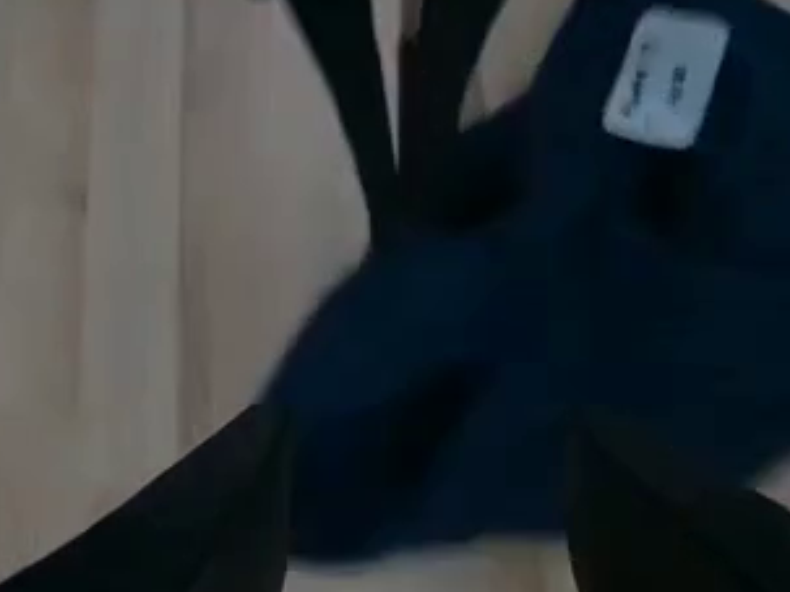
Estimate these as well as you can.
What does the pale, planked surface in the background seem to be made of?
Wood
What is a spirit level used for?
It is used to check whether a surface is perfectly horizontal or vertical.
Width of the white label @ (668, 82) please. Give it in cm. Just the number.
3.5
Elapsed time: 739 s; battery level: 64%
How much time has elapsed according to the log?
The elapsed time is 739 seconds.
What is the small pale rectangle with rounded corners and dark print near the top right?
A label or tag
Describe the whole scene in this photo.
A dark blue, soft-looking item with a small printed white patch lies over a pale wooden surface, with dark straps or strips near the top. Dark gripper fingers show at the lower left and lower right. The picture is dim and rather blurry.
